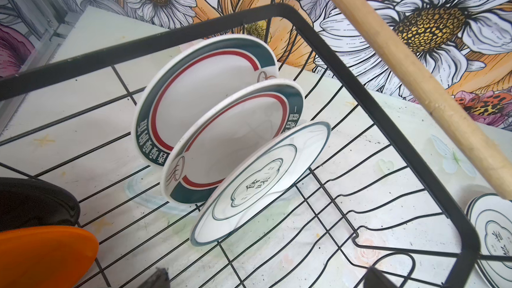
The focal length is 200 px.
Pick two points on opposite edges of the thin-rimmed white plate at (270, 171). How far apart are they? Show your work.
True span ≈ 15.7 cm
Edges: (190, 237), (327, 123)
Span in the image = sqrt((327 - 190)^2 + (237 - 123)^2) = 178 px
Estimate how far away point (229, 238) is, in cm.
27.5
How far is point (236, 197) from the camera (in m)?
0.198
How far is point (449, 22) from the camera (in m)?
0.318
